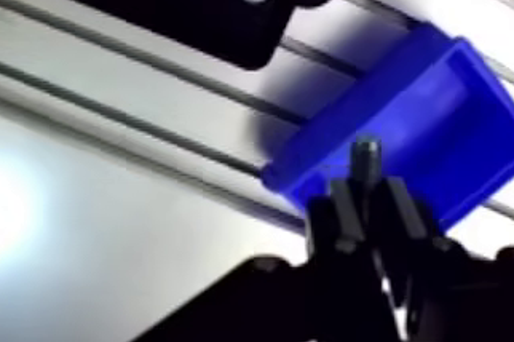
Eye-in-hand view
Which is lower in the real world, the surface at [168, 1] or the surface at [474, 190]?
surface at [168, 1]

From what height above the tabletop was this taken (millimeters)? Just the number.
412

